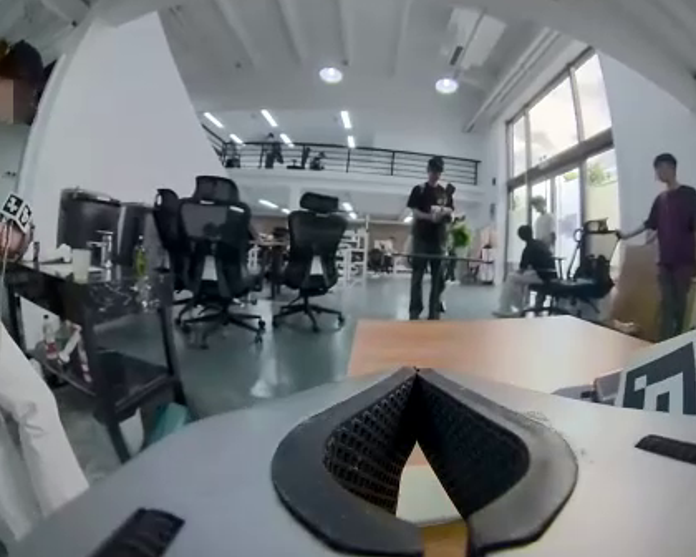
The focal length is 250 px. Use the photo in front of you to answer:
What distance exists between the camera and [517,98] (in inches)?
143.59

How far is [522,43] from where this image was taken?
263.9cm

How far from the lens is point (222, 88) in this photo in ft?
18.650

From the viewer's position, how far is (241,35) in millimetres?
3940

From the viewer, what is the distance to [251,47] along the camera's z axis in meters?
4.400

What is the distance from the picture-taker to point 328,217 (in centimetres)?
208.6

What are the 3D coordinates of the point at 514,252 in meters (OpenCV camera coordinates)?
(3.594, -0.496, 4.632)

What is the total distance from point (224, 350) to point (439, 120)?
258.64 inches

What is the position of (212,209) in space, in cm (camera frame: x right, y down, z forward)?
(-87.7, -41.3, 153.5)

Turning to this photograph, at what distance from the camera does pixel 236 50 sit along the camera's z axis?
452.8 cm

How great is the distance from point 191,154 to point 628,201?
611.5 cm

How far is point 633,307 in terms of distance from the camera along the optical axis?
5.250ft

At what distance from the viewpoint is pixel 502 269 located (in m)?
4.973

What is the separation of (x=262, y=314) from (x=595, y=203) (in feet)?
15.515

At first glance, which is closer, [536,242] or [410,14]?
[536,242]

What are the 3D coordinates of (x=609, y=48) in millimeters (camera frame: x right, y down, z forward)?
(1748, -1614, 682)

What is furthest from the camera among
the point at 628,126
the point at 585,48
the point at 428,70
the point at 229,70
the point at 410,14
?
the point at 229,70

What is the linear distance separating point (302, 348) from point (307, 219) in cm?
99.8

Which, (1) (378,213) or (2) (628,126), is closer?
(2) (628,126)

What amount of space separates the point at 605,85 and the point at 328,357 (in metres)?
4.670

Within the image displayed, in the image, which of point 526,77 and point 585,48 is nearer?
point 585,48

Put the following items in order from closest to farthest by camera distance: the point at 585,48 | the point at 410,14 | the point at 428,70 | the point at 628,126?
the point at 628,126, the point at 585,48, the point at 410,14, the point at 428,70

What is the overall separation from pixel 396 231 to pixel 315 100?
4.054m
